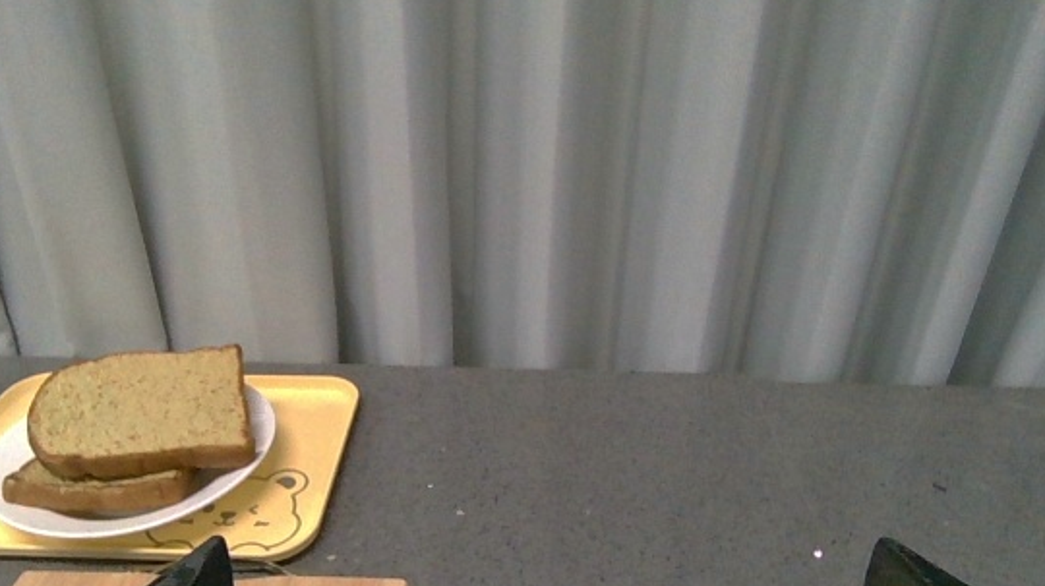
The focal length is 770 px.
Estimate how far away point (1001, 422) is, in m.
0.646
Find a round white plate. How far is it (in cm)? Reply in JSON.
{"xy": [10, 453], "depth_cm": 56.0}
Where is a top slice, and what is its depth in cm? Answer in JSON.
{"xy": [122, 414], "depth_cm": 51.9}
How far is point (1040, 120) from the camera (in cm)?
59.4
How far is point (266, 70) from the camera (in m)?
0.599
